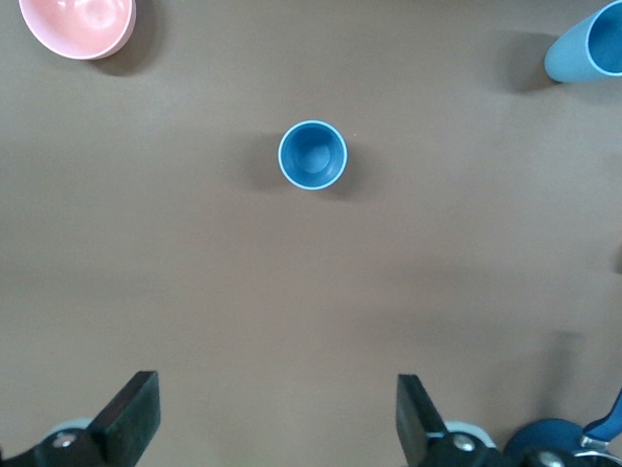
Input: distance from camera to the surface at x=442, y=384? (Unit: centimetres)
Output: I'd estimate 63.9 cm.
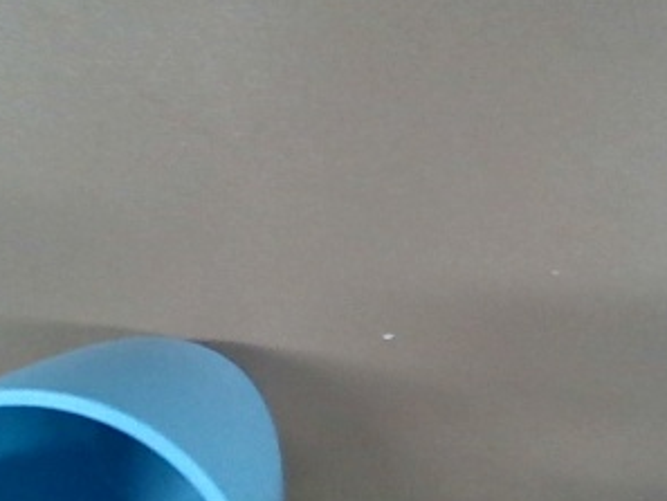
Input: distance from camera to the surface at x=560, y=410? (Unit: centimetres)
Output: I'd estimate 24.1 cm.
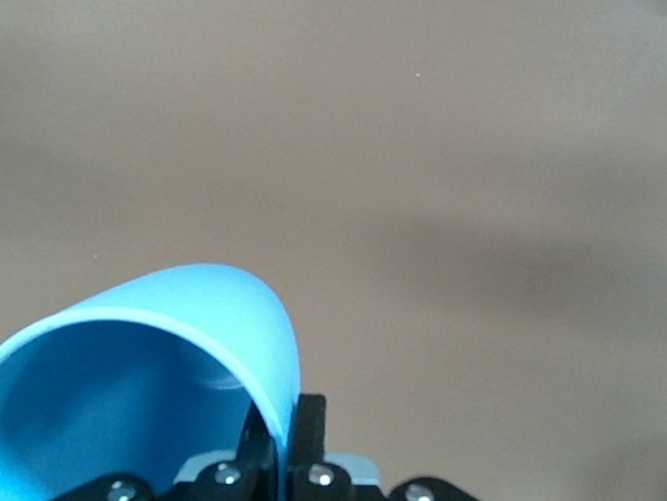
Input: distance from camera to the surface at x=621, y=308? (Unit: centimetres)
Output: I'd estimate 55.4 cm.
